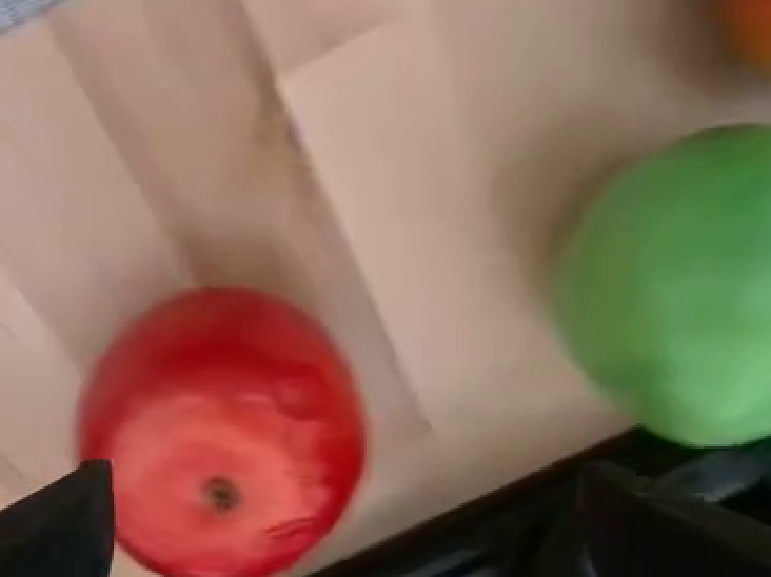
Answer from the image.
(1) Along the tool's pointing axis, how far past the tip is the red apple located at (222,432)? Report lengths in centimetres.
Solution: 5.4 centimetres.
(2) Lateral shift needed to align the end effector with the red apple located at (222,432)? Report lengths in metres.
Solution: Left by 0.029 metres.
